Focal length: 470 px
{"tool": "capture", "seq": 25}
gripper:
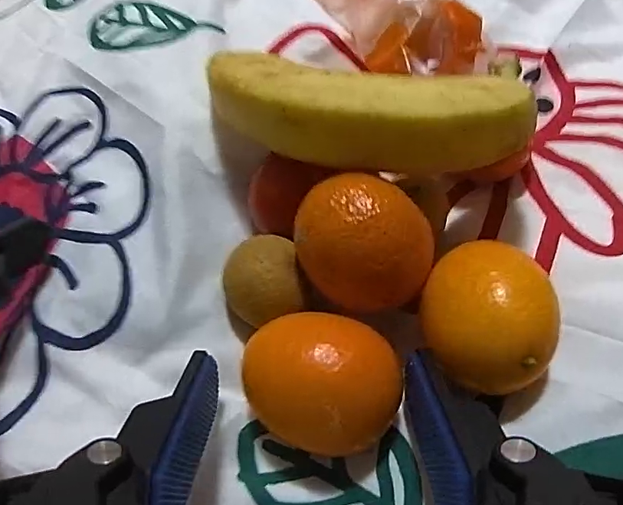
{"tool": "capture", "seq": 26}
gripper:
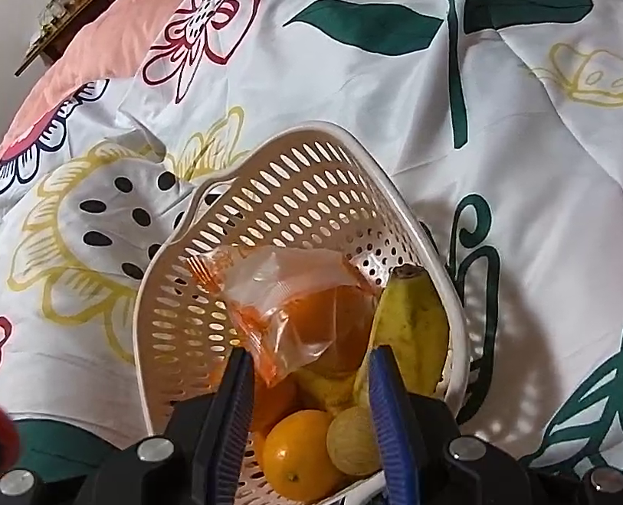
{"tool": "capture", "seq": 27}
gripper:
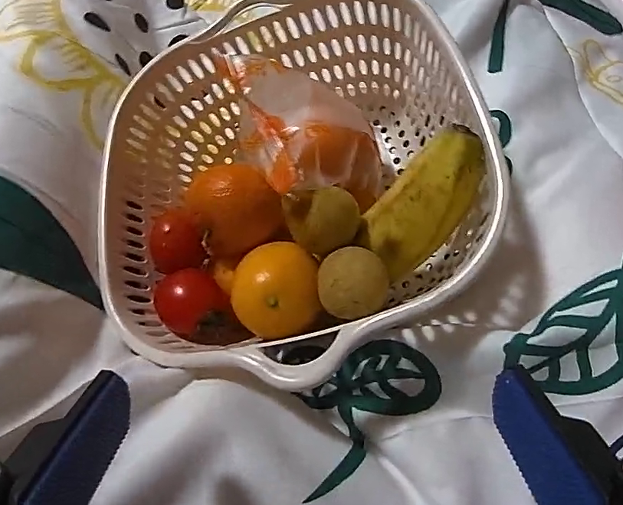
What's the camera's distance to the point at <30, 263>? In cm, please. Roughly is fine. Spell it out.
sixteen centimetres
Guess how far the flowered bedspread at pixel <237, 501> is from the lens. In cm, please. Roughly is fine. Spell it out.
thirteen centimetres
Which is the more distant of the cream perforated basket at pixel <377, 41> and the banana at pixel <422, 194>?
the cream perforated basket
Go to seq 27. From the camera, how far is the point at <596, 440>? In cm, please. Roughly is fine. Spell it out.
eight centimetres
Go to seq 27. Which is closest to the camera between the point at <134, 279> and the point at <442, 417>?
the point at <442, 417>
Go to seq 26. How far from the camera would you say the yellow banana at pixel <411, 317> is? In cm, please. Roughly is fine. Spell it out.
fifteen centimetres
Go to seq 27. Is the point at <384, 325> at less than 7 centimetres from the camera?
no
